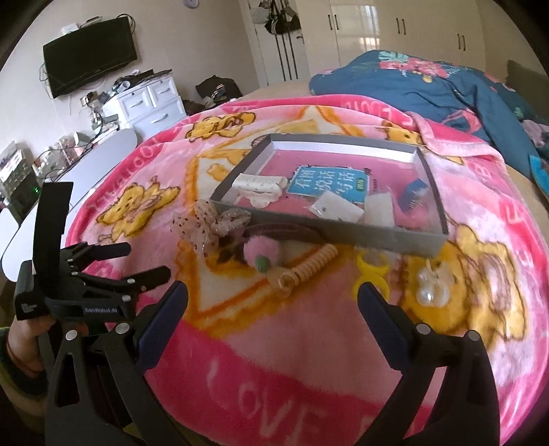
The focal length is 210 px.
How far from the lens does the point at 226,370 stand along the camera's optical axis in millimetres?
154

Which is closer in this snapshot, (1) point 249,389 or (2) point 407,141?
(1) point 249,389

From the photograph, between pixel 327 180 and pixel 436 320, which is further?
pixel 327 180

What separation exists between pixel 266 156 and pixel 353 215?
0.755 ft

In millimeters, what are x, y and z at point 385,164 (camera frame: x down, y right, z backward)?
(-110, 204, -331)

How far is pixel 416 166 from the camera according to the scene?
0.31 meters

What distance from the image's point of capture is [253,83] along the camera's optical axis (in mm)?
2804

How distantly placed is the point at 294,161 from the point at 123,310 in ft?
1.16

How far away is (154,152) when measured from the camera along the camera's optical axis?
0.53 m

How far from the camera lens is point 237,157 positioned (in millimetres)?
433

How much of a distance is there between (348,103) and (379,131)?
6.24 inches

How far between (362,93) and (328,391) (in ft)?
2.16

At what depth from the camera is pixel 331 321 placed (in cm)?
17.0

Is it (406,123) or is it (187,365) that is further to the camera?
(406,123)

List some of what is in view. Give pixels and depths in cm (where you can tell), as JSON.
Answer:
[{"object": "coiled peach tie", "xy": [309, 264]}, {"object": "yellow ring", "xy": [371, 271]}, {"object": "dotted mesh bow", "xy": [206, 223]}, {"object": "shallow grey box", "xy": [377, 237], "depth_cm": 20.7}, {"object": "pink pompom tie", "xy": [261, 254]}, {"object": "pearl clip", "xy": [432, 288], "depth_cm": 14.9}]

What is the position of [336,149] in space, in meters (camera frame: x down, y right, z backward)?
(-0.148, 0.124, -0.377)

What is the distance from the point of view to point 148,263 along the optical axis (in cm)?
25.4

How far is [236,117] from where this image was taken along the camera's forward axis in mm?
608
